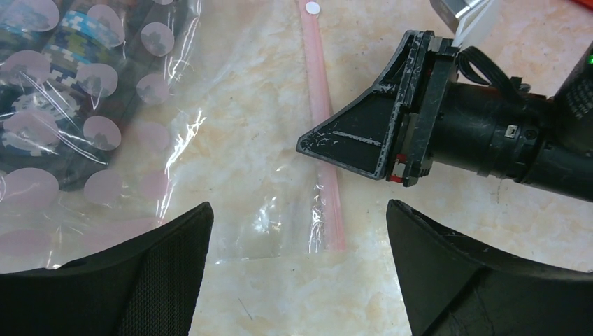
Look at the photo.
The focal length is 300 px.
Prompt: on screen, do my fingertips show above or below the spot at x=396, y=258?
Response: Above.

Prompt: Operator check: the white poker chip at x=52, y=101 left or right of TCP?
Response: Left.

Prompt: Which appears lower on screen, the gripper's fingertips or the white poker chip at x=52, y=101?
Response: The gripper's fingertips.

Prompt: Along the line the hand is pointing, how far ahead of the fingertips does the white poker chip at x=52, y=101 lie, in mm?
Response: Roughly 92 mm.

